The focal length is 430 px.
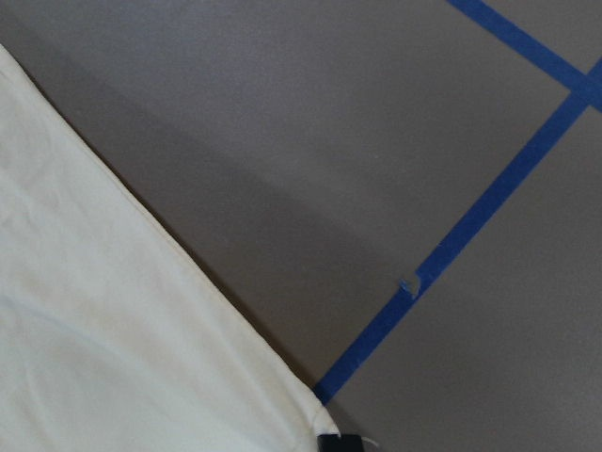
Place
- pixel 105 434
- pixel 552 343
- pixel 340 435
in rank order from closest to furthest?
pixel 340 435 < pixel 552 343 < pixel 105 434

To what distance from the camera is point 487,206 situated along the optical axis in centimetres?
21.1

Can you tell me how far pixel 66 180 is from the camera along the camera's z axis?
25.0cm

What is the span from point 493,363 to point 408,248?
6.7 centimetres

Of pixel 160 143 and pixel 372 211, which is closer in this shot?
pixel 372 211

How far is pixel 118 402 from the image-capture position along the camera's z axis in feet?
0.773

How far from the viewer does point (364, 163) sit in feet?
0.729

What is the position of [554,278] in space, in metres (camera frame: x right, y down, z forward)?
(0.118, 0.025, 0.204)

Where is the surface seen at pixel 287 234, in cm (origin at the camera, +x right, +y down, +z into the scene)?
(-0.8, 0.5, 22.7)

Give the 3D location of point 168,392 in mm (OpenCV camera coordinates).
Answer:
(-69, 86, 224)

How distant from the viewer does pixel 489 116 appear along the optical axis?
0.699 feet

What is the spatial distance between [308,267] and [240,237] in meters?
0.040

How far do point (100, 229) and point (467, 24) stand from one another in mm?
223

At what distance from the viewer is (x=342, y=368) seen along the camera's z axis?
218 millimetres

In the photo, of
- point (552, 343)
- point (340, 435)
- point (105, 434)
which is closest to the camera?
point (340, 435)

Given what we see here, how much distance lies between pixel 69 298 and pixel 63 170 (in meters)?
0.073

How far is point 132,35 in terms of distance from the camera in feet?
0.817

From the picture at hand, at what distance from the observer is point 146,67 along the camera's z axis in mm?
246

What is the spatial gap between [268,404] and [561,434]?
13.5 cm

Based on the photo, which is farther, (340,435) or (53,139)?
(53,139)

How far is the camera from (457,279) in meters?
0.211

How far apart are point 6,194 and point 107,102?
8.3 cm
